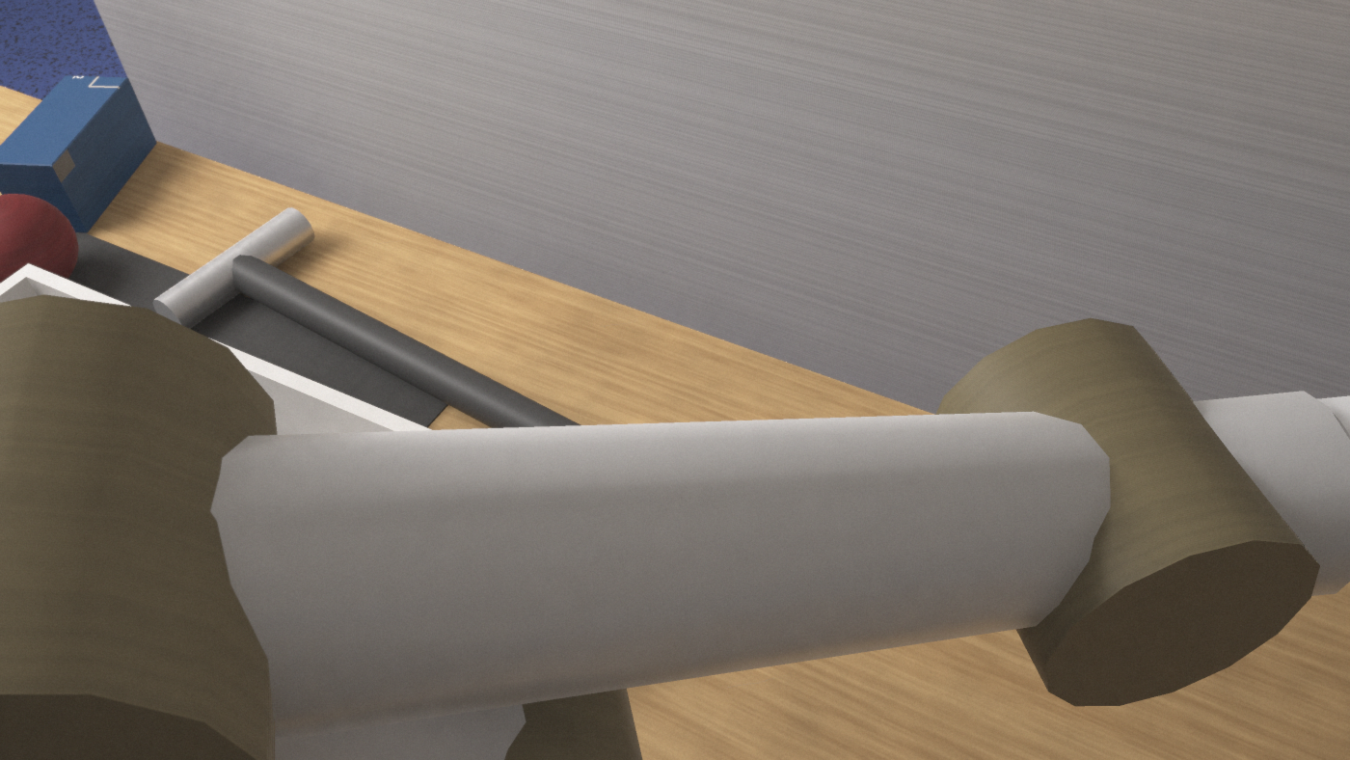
How far apart are the box seen at (78,148) and the hammer seen at (342,324) in real space, point to point? No need to be exact.

~266 mm

Is the spot at (959,676) in front of the hammer seen at (342,324), as seen from the camera? (Y/N)

Y

Which is nearest the camera out of the box seen at (78,148) and the spot at (180,722)?

The spot at (180,722) is the nearer one.

Okay, the spot at (180,201) versus the spot at (193,304): which one's closer to the camera?

The spot at (193,304) is closer to the camera.

Which of the spot at (274,179) or the spot at (1147,499) is the shorter distance from the camera?

I'd say the spot at (1147,499).

How much distance separates the camera from the spot at (360,419)? No need to be exact.

Around 559 mm.

